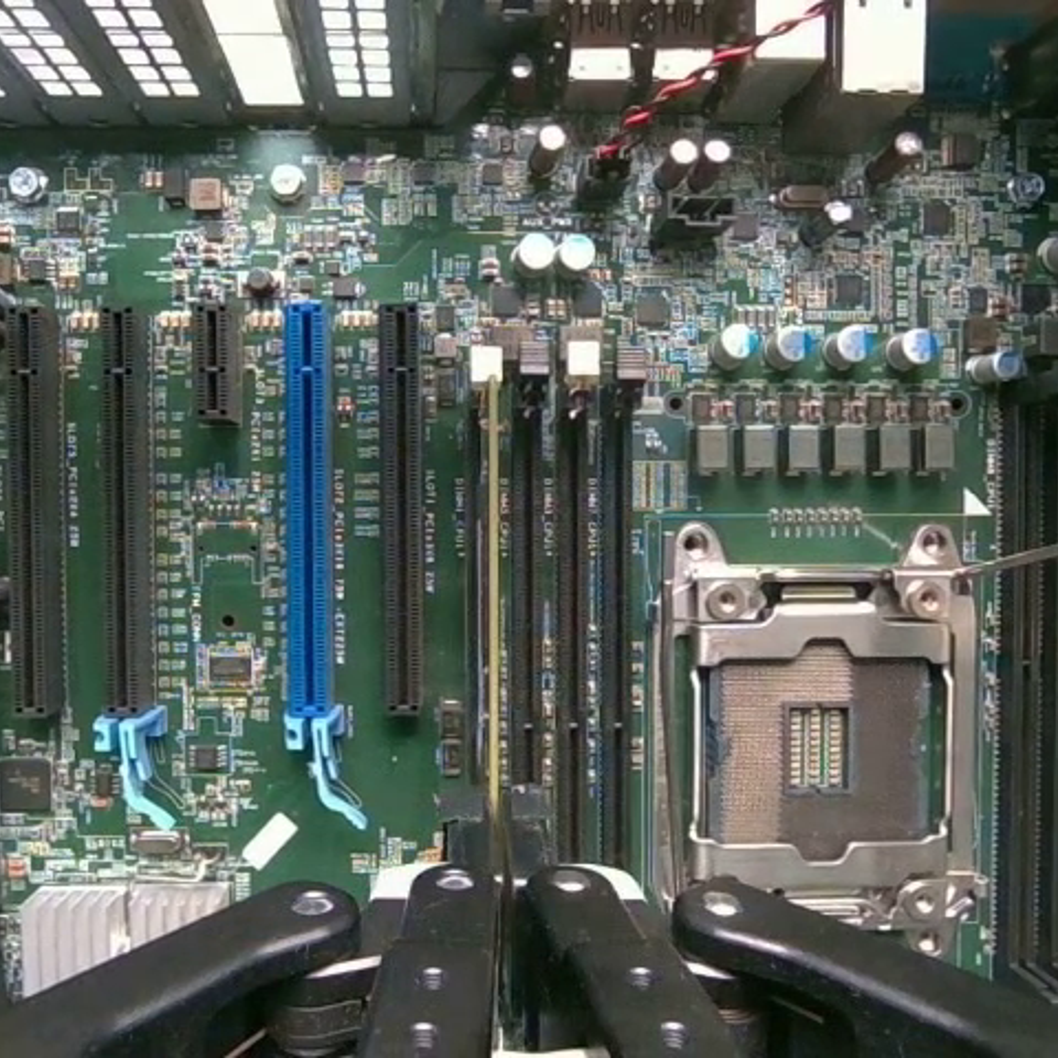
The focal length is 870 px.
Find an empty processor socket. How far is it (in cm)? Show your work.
Pixel: (829, 748)
Edges: (684, 727), (974, 730)
Span in the image = √((974 - 684)² + (730 - 727)²) = 290 px
Actual span ≈ 6.9 cm
Distance = focal length × actual span / span in the image = 870 × 6.9 / 290 = 20.7 cm
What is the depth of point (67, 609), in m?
0.20
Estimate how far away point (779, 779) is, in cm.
20.0
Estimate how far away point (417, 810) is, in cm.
20.1
